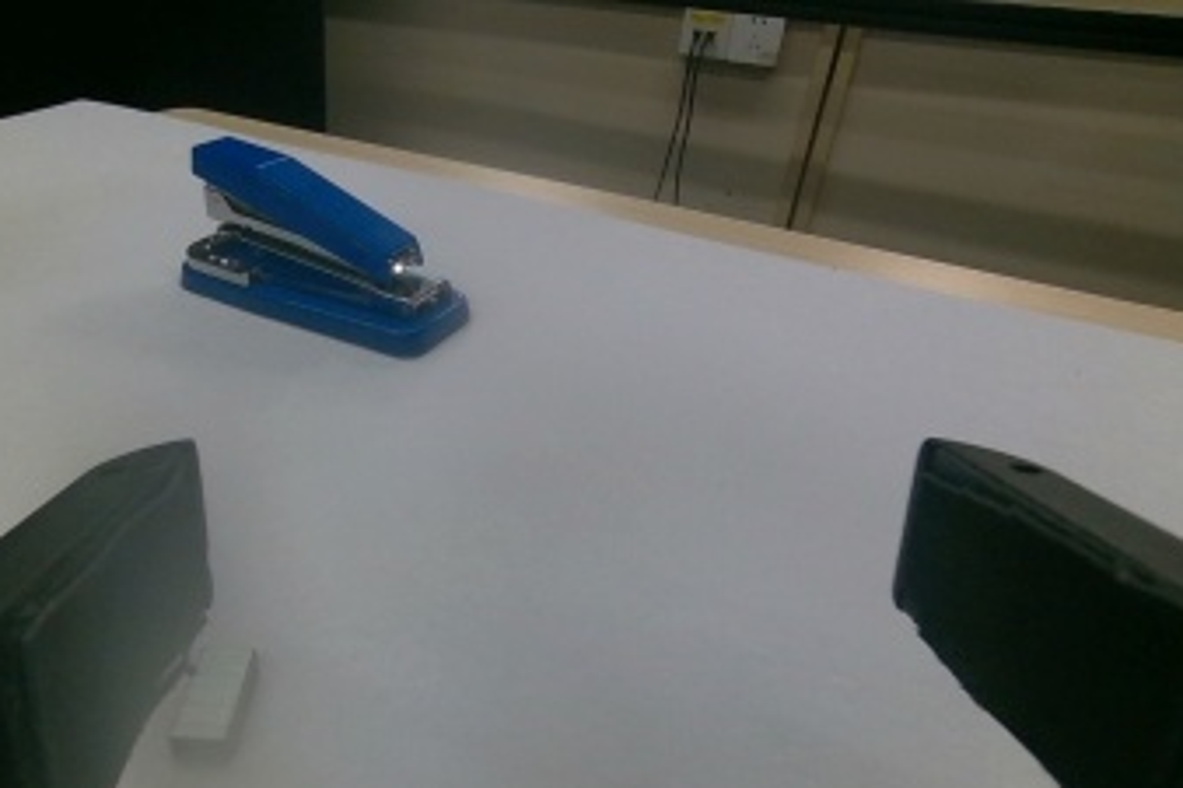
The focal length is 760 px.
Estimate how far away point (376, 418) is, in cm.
27.1
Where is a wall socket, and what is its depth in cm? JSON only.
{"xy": [736, 47], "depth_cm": 131.1}
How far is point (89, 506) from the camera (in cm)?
7.6
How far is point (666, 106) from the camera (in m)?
1.405
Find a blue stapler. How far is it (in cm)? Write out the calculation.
Position in the image: (306, 257)
Endpoints: (300, 324), (344, 191)
Apparent size = sqrt((344 - 300)**2 + (324 - 191)**2) = 140 px
Real size ~ 5.9 cm
Distance = focal length * real size / apparent size = 760 * 5.9 / 140 = 32.0 cm
